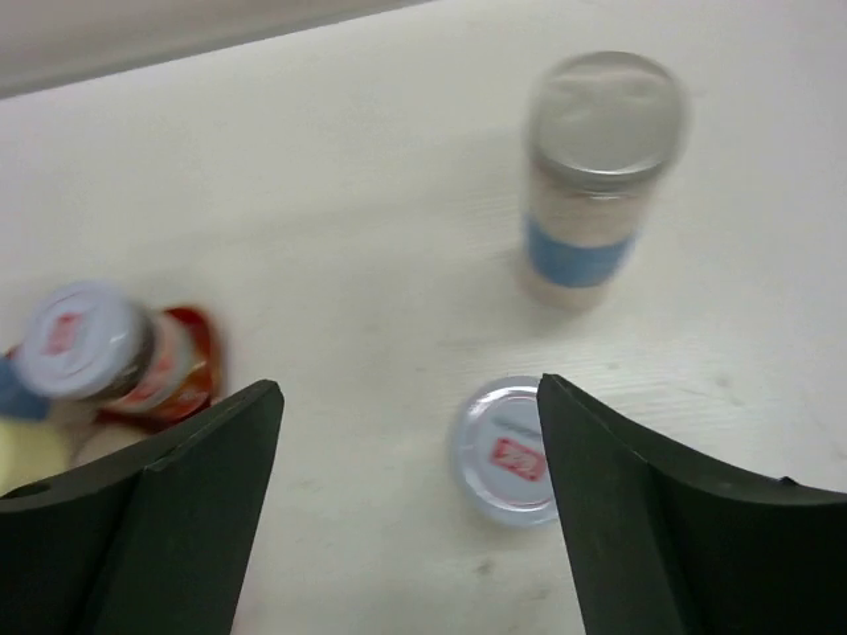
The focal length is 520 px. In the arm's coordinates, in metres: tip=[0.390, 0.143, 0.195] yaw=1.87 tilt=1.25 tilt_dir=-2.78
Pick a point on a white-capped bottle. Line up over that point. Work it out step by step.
White-capped bottle: at (511, 449)
Spot straight below the gripper: (451, 434)
Gap right in the image ≈ 0.025 m
Gap up in the image ≈ -0.008 m
Image right, in the arm's axes = (cos(yaw), sin(yaw)) = (cos(1.87), sin(1.87)) = (-0.295, 0.956)
Image up, in the arm's axes = (-sin(yaw), cos(yaw)) = (-0.956, -0.295)
Move = gap right × image right + gap up × image up = 0.025 × (-0.295, 0.956) + (-0.008) × (-0.956, -0.295) = (0.000, 0.026) m
Target = tip + move = (0.390, 0.143) + (0.000, 0.026) = (0.390, 0.169) m
Distance to move = √(0.000² + 0.026²) = 0.026 m
Lined up already (within 0.02 m)? 0.026 ≥ 0.02, so no
